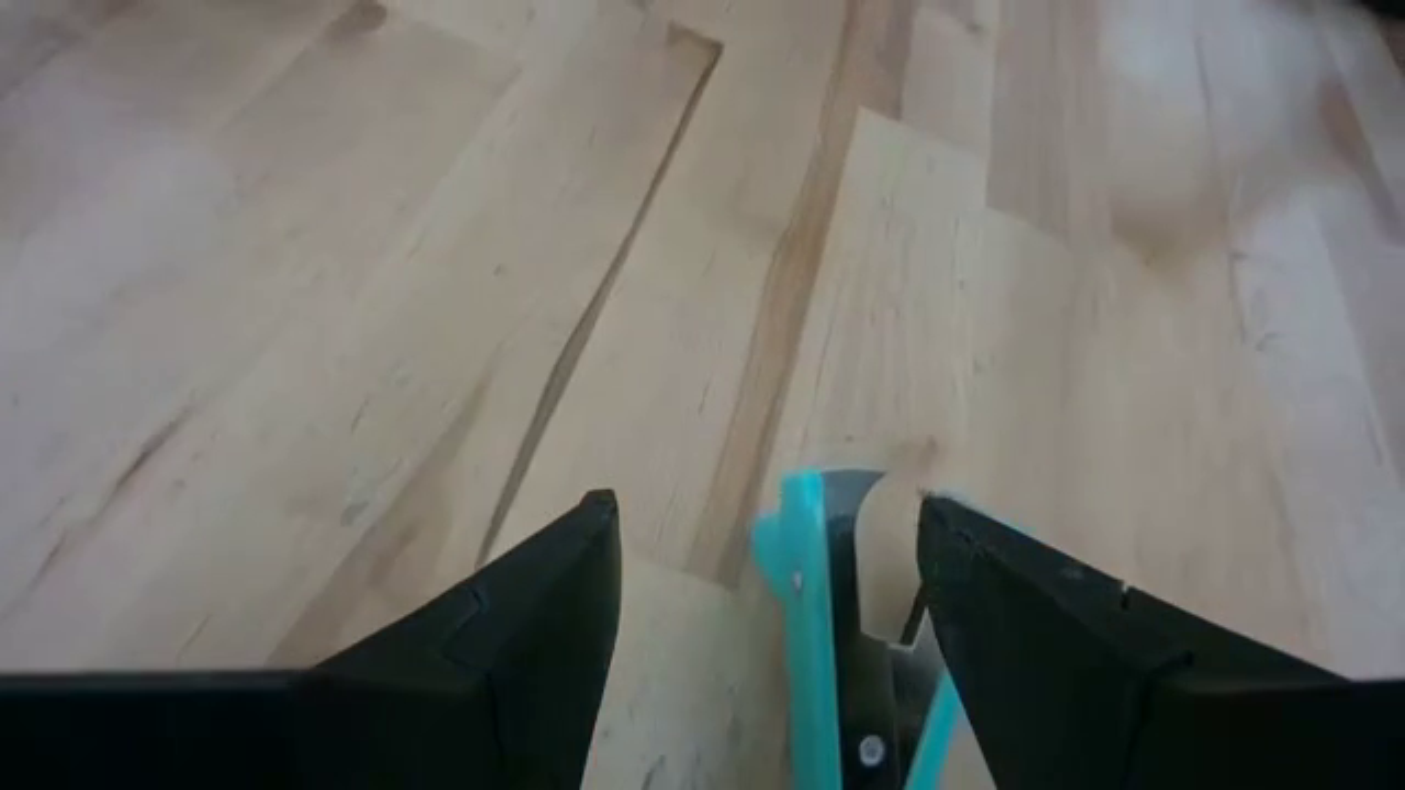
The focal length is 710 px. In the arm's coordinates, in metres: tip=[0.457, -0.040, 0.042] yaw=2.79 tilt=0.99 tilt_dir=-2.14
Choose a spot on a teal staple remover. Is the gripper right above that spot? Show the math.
Teal staple remover: at (802, 597)
Where the gripper would land: (689, 618)
Error right in the image ~ 0.018 m
Error up in the image ~ 0.000 m
Image right, in the arm's axes = (cos(yaw), sin(yaw)) = (cos(2.79), sin(2.79)) = (-0.939, 0.344)
Image up, in the arm's axes = (-sin(yaw), cos(yaw)) = (-0.344, -0.939)
Move = error right * image right + error up * image up = 0.018 * (-0.939, 0.344) + 0.000 * (-0.344, -0.939) = (-0.017, 0.006) m
Goal = tip + move = (0.457, -0.040) + (-0.017, 0.006) = (0.440, -0.034) m
Distance to move = sqrt((-0.017)**2 + 0.006**2) = 0.018 m
Lined up (within 0.02 m)? 0.018 < 0.02, so yes
